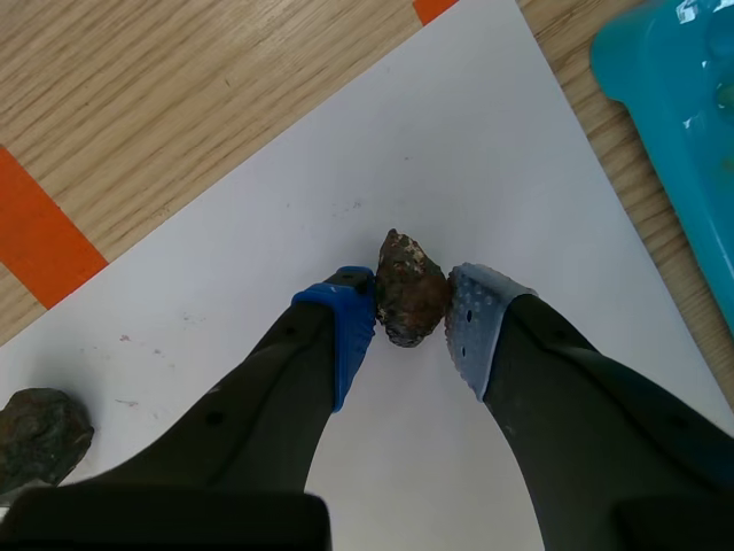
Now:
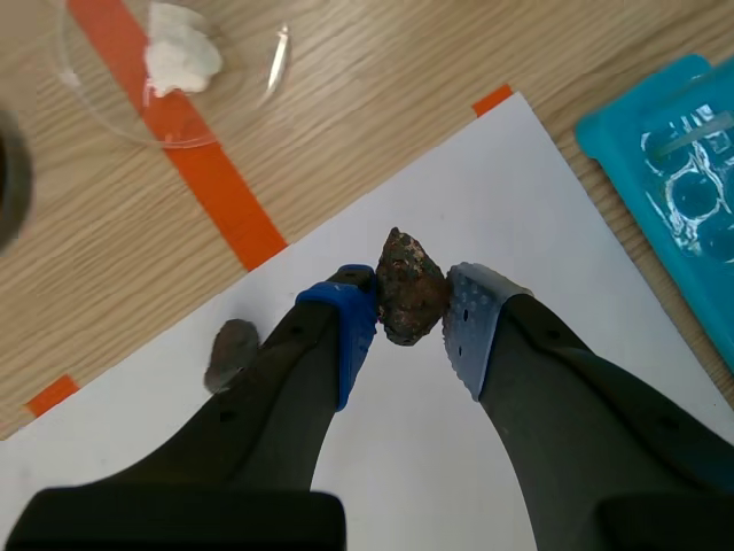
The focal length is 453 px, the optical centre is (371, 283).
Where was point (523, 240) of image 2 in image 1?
[493, 240]
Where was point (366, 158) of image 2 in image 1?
[227, 108]
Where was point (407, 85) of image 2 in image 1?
out of view
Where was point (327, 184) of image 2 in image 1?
[162, 155]
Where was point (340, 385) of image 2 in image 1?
on the gripper
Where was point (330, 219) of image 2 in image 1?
[175, 217]
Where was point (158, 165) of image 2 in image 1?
out of view
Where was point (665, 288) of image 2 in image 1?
[699, 305]
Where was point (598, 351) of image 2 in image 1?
hidden
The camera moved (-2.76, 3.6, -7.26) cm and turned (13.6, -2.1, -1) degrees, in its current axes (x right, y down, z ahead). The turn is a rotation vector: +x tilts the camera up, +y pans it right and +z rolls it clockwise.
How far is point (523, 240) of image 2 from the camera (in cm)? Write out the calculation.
In image 1: (493, 240)
Lens distortion: small
With the camera's turn undone = (493, 240) rotated by (-13.6, 2.1, 1) degrees = (512, 351)
Shift in y = 351 - 240 = 111 px
Pixels from centre = 351 - 283 = 68 px
Depth = (focal length * move down - pixels from centre * move ahead) / shift = (453 * 3.6 - 68 * (-7.26)) / 111 = (1630.8 - (-493.68)) / 111 = 2124.48 / 111 = 19.1 cm
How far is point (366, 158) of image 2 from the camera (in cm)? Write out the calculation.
In image 1: (227, 108)
Lens distortion: small
With the camera's turn undone = (227, 108) rotated by (-13.6, 2.1, 1) degrees = (255, 222)
Shift in x = 255 - 366 = -111 px
Pixels from centre = 255 - 371 = -116 px
Depth = (focal length * move right - pixels from centre * move ahead) / shift = (453 * (-2.76) - (-116) * (-7.26)) / (-111) = (-1250.28 - 842.16) / (-111) = -2092.44 / (-111) = 18.9 cm
